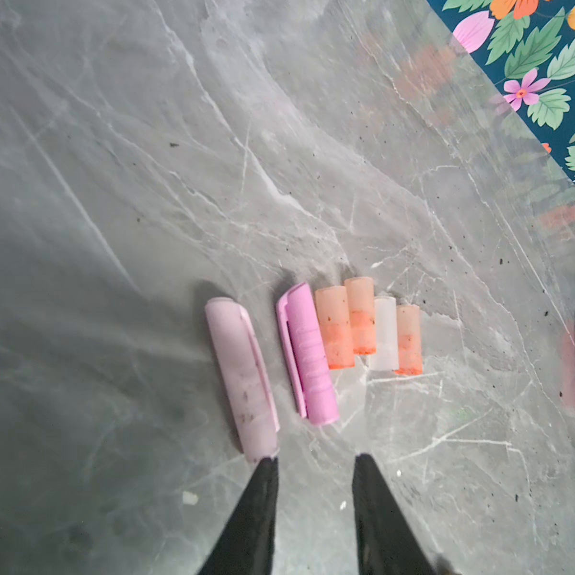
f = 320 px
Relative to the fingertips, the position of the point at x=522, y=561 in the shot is lower.
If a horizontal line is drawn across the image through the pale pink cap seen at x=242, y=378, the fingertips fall below it.
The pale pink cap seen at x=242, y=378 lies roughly 4 centimeters from the fingertips.
